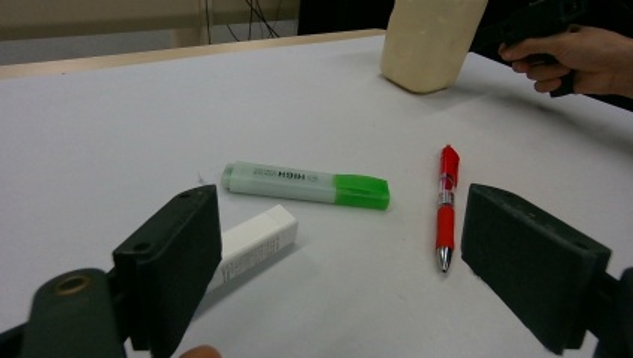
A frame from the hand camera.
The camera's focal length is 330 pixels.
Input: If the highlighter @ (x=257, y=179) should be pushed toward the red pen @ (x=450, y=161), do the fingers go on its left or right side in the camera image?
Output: Left
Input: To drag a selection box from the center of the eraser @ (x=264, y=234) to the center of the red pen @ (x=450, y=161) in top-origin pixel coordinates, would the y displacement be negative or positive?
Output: Negative
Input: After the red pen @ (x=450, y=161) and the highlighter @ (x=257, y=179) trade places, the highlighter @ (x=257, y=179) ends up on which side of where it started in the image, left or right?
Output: Right
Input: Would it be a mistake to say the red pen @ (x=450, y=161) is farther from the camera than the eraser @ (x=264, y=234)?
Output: No
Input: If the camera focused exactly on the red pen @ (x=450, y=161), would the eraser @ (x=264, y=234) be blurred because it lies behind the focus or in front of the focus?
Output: In front of the focus
